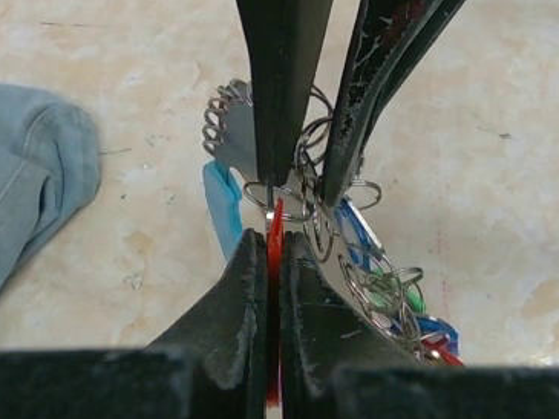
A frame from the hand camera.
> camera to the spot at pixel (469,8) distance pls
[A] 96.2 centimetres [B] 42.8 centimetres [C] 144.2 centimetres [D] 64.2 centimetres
B
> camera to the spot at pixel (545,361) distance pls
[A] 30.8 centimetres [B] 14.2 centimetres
A
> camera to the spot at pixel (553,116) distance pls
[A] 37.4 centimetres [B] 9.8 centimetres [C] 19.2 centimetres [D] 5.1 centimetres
A
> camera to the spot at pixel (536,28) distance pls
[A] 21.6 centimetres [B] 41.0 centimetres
B
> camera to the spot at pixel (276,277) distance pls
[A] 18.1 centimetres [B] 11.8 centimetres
B
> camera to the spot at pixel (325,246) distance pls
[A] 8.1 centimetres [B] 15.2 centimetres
B
